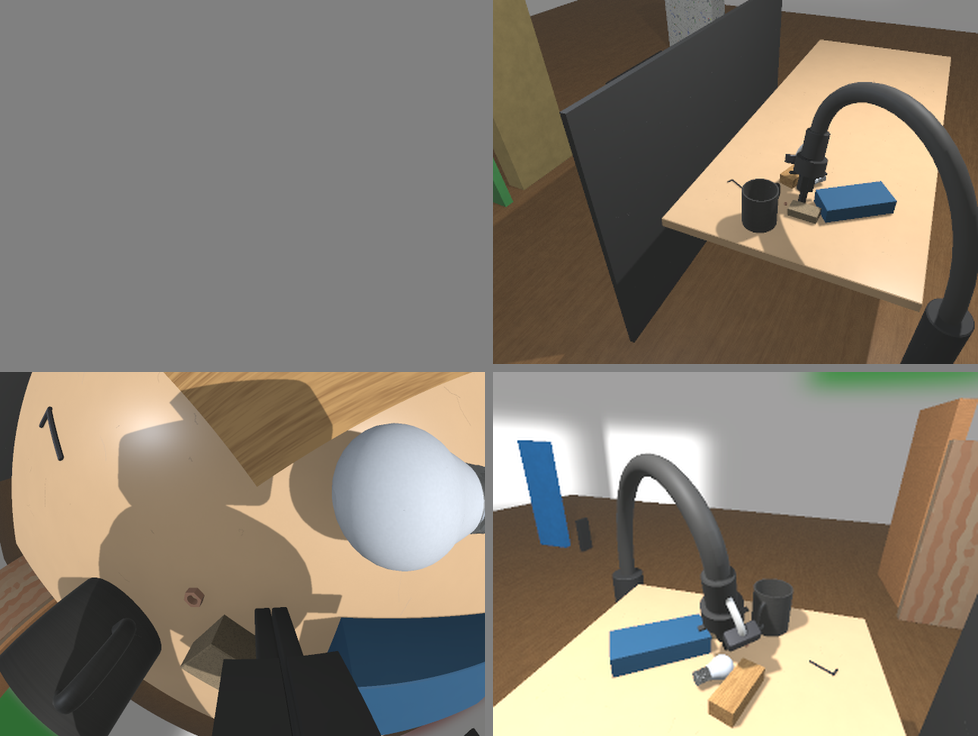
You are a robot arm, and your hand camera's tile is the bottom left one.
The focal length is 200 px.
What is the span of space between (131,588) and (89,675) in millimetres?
73

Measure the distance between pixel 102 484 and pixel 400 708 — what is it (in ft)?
0.676

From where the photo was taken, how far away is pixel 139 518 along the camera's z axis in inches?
3.81

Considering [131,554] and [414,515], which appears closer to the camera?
[414,515]

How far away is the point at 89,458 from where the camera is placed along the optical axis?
88mm

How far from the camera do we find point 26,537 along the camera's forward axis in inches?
5.91

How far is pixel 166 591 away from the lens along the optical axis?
0.114 m

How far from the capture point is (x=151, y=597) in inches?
4.73

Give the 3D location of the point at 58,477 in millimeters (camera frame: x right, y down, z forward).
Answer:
(-137, -57, 99)

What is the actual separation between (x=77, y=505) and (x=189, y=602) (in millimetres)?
105

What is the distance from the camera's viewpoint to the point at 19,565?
0.946 metres

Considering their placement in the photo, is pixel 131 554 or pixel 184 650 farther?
pixel 184 650

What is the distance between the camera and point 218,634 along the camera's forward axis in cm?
9.7

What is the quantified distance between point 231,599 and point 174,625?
0.052m

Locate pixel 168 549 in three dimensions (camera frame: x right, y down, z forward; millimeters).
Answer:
(-38, -2, 101)

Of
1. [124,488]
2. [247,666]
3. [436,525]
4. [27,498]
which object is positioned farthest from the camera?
[27,498]

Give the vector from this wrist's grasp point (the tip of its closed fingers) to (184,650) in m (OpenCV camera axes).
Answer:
(-0.059, 0.039, 0.038)

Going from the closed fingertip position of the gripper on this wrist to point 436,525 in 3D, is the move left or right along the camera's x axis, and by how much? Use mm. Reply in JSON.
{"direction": "right", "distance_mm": 27}

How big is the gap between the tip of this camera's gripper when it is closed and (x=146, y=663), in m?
0.098

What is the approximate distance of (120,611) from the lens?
114 millimetres

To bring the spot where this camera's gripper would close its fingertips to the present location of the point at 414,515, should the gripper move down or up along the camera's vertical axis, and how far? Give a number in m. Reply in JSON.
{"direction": "up", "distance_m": 0.042}

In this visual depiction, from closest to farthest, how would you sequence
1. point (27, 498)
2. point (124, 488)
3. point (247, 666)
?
point (247, 666)
point (124, 488)
point (27, 498)

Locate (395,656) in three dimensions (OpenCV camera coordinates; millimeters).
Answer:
(70, 46, 65)

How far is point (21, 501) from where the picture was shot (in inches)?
5.02

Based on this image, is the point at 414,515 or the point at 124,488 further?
the point at 124,488

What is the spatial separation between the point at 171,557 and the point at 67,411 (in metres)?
0.131

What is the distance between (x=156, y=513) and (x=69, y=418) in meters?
0.103
